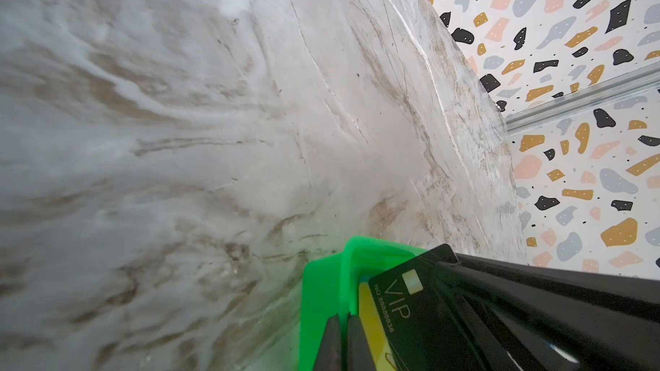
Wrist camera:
### How far left or right should I steer the arm to line up with the card at (398, 304)?
30 mm right

### How far forward is the card at (398, 304), measured from the fingertips along where the gripper points?
around 30 mm

